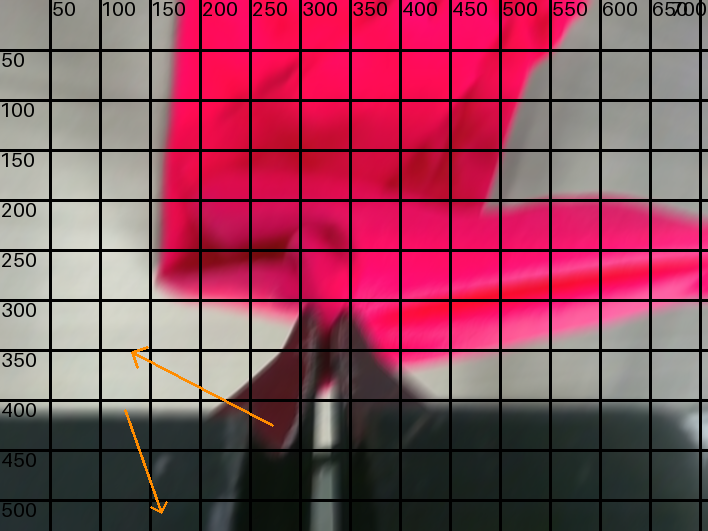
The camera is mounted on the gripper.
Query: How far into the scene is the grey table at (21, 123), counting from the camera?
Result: 25.3cm.
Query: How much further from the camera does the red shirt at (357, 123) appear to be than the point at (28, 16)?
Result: 7.9cm.
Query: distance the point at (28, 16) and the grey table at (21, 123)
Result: 4.9cm.
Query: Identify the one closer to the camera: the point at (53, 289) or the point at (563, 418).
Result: The point at (563, 418).
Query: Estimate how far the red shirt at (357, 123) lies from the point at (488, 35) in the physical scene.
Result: 9.9cm.
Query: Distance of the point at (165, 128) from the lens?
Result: 28.2cm.
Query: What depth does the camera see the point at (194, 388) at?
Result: 34.9cm.
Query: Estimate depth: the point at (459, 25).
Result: 32.0cm.
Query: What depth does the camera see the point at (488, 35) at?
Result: 33.0cm.
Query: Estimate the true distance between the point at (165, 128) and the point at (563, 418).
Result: 28.3cm.
